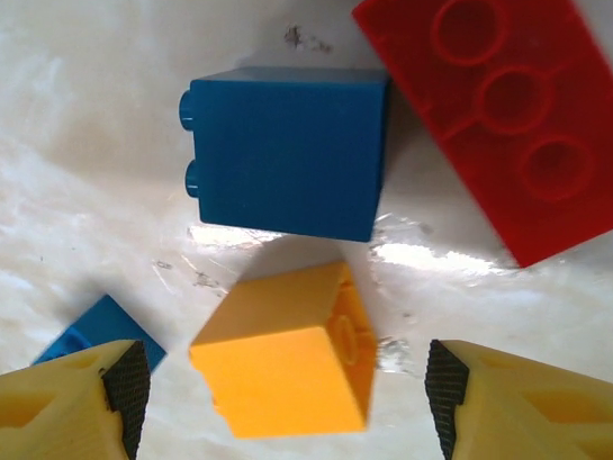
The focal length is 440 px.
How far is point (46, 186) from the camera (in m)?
0.149
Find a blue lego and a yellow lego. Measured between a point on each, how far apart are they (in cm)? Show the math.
Blue lego: pixel (289, 140), depth ~ 8.7 cm
Yellow lego: pixel (284, 353), depth ~ 10.5 cm
Gap in the image plane ~ 4.9 cm
Depth gap = 10.5 - 8.7 = 1.8 cm
Distance = sqrt(gap in the image plane**2 + depth gap**2) = sqrt(4.9**2 + 1.8**2) = 5.2 cm
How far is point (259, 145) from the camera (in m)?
0.089
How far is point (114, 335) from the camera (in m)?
0.150
